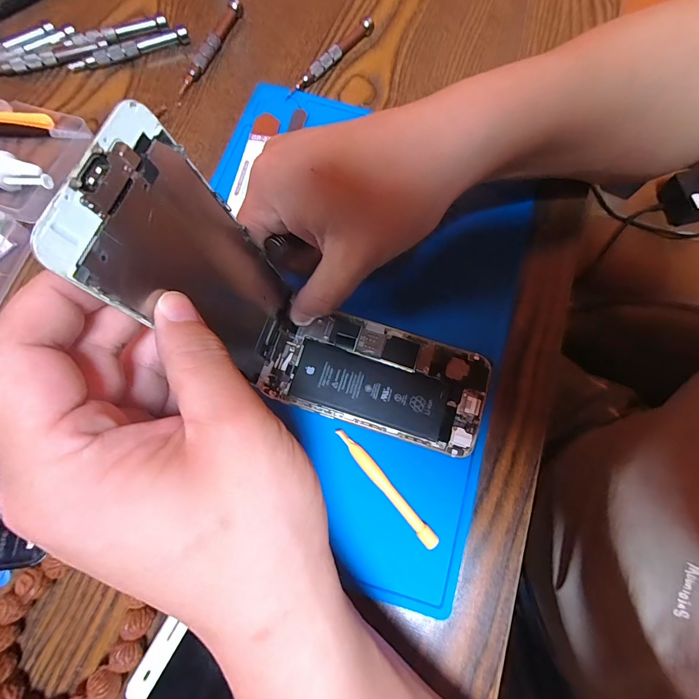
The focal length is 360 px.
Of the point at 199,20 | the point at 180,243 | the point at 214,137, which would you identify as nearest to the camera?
the point at 180,243

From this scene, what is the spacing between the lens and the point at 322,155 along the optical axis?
0.160 meters

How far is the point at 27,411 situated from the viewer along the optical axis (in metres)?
0.093

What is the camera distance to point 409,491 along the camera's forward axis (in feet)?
0.704

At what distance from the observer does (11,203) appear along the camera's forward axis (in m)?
0.259

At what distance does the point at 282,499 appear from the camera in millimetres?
114

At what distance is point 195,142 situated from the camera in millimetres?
277

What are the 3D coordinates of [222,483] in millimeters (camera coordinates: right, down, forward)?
(-37, 40, 107)

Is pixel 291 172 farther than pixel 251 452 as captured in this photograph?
Yes

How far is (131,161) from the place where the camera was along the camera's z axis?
0.394ft

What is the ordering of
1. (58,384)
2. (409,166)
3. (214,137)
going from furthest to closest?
(214,137) > (409,166) > (58,384)

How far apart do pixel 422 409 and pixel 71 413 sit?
0.175 metres

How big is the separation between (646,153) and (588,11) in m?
0.217

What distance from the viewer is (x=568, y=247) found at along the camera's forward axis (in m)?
0.265

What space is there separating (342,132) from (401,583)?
234 millimetres

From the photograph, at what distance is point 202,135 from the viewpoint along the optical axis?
0.917 feet

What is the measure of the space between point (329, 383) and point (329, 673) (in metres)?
0.139

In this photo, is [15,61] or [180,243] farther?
[15,61]

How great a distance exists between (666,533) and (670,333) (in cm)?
32.1

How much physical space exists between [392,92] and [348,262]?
205 mm

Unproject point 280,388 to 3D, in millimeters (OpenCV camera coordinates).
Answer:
(-43, 24, 225)

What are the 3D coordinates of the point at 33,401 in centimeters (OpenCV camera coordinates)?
(-8.2, 1.4, 9.5)

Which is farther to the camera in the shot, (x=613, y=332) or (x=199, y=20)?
(x=613, y=332)
